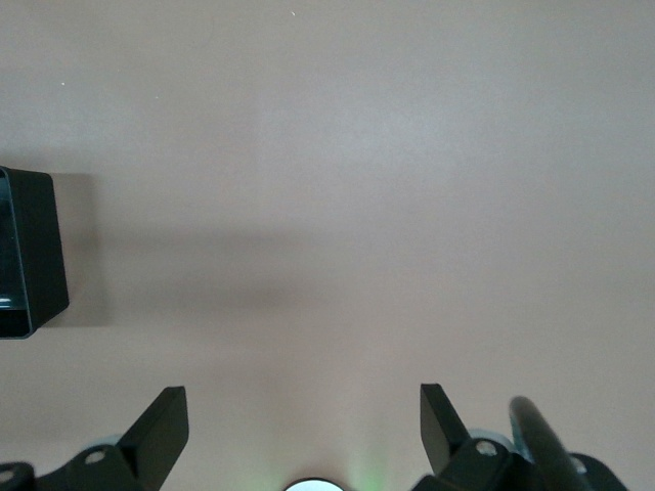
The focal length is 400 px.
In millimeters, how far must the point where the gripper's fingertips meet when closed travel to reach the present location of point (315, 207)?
489

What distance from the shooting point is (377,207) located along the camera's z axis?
63.8 cm

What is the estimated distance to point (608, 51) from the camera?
1.963 ft

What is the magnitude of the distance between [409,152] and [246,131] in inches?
10.15

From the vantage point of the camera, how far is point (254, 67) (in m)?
0.60

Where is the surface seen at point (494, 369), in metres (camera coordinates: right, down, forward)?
(0.289, 0.216, 0.692)

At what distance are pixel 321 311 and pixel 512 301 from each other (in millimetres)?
323

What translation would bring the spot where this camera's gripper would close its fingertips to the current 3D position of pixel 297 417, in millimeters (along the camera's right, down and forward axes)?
(-48, 246, 542)

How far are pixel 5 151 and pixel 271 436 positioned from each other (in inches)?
25.28

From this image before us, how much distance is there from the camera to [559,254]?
2.151ft

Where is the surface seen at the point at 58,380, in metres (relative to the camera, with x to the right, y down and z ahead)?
(-0.475, 0.233, 0.686)

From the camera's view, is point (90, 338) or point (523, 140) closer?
point (523, 140)

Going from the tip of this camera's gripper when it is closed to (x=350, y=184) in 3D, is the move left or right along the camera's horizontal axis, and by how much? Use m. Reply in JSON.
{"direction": "right", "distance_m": 0.043}

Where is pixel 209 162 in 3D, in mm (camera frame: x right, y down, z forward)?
(-190, -134, 621)

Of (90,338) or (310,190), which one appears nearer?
(310,190)

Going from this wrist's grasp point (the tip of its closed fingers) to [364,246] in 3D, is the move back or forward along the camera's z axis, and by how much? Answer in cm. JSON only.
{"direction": "forward", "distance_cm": 48.5}

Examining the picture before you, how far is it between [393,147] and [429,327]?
0.31 m

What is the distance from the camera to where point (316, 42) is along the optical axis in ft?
1.94

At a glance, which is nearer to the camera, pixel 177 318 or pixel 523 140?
pixel 523 140

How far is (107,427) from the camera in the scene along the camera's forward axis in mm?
705

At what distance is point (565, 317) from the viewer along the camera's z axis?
676mm

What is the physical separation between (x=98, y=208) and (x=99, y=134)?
11.5cm

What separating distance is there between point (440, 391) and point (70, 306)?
709mm

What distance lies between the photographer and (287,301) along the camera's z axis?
0.67 metres

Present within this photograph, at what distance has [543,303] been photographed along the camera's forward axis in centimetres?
67.1
